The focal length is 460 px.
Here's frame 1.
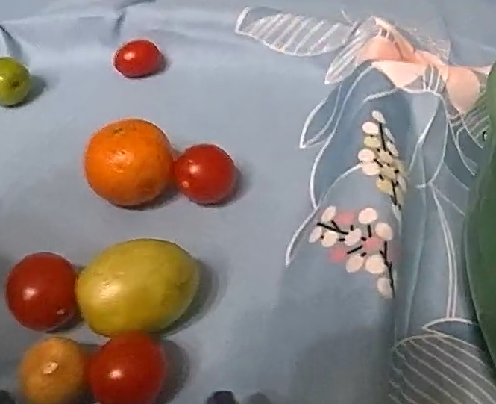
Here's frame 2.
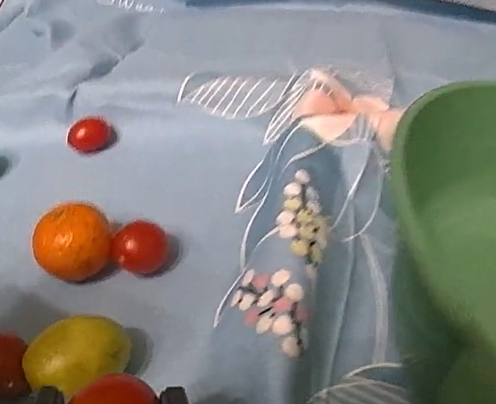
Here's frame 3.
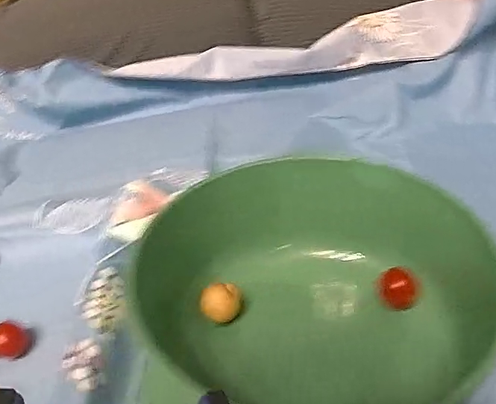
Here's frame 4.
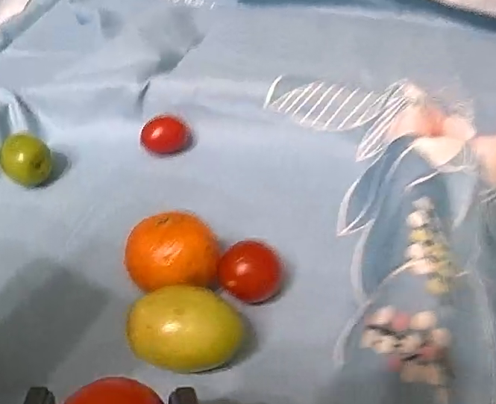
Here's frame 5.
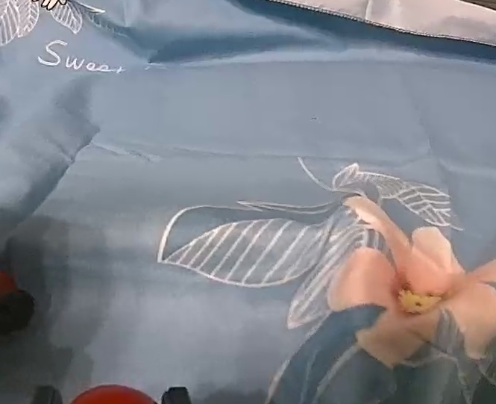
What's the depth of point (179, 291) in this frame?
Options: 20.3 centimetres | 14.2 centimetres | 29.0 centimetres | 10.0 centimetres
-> 20.3 centimetres
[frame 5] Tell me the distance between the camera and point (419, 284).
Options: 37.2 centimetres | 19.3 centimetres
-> 19.3 centimetres
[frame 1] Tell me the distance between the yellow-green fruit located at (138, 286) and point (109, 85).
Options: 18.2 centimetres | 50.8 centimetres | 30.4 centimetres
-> 18.2 centimetres
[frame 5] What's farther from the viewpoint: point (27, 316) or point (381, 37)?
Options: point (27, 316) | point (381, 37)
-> point (381, 37)
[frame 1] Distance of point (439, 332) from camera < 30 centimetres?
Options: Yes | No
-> Yes
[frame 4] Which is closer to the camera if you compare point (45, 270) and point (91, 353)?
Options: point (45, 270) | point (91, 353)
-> point (91, 353)
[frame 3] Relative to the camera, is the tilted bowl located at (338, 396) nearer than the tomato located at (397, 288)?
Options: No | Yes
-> Yes
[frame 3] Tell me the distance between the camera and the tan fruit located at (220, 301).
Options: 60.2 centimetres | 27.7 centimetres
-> 27.7 centimetres
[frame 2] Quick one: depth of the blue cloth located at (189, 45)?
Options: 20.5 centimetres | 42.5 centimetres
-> 42.5 centimetres
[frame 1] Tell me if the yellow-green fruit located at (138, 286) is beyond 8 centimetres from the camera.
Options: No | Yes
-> Yes
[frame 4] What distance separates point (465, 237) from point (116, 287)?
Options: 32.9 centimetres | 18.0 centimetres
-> 18.0 centimetres
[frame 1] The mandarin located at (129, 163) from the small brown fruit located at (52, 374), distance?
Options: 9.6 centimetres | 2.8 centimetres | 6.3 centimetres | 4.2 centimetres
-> 9.6 centimetres
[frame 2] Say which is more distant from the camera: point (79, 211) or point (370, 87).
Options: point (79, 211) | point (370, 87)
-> point (370, 87)
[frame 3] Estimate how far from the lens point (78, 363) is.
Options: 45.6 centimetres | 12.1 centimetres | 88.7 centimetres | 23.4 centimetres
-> 23.4 centimetres
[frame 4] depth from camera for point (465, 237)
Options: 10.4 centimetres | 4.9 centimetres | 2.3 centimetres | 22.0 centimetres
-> 22.0 centimetres
